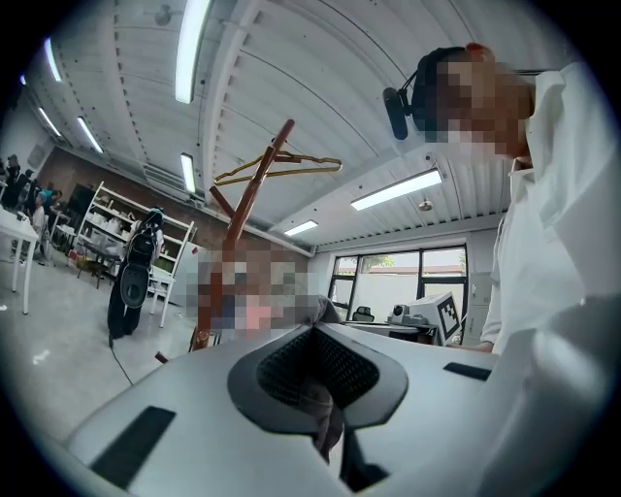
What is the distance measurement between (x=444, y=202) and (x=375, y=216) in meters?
1.27

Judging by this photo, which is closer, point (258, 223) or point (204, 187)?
point (204, 187)

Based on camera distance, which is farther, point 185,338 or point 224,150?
point 224,150

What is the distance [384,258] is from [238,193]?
12.631ft

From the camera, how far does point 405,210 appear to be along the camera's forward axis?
90.38 inches

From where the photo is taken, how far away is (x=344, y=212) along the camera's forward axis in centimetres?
288.1

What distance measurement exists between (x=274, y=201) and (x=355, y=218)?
5.945 ft

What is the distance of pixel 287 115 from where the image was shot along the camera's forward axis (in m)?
1.31

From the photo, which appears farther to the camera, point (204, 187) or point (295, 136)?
point (204, 187)

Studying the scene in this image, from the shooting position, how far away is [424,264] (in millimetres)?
2618

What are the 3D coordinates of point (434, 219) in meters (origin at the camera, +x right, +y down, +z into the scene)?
(2.324, -0.545, 2.261)

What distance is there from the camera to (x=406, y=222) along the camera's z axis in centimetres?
262.6

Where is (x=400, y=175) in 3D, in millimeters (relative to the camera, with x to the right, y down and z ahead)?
(1211, -999, 1687)

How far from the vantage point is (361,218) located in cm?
295.7

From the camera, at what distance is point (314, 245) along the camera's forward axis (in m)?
5.09

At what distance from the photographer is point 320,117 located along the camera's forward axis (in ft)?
4.18

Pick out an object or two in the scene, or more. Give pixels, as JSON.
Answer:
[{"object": "gold hanger", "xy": [281, 167]}]

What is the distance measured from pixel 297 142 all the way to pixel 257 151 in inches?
26.58
